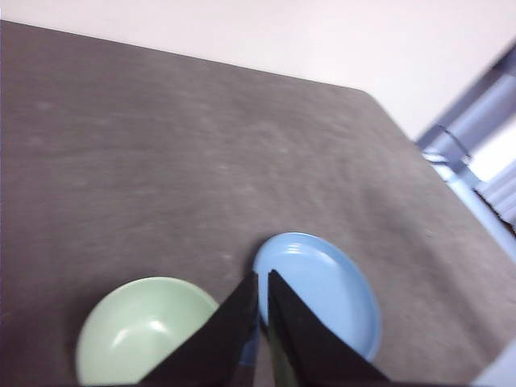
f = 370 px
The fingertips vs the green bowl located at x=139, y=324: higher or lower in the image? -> Higher
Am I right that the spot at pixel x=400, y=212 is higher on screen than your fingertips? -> Yes
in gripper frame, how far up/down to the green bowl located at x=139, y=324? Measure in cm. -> 18.7 cm down
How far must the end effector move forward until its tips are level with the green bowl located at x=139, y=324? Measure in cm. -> 20.1 cm
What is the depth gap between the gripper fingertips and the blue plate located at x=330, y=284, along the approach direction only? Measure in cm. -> 35.9 cm
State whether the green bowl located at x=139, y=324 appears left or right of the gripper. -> Left
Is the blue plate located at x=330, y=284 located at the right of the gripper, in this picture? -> Yes
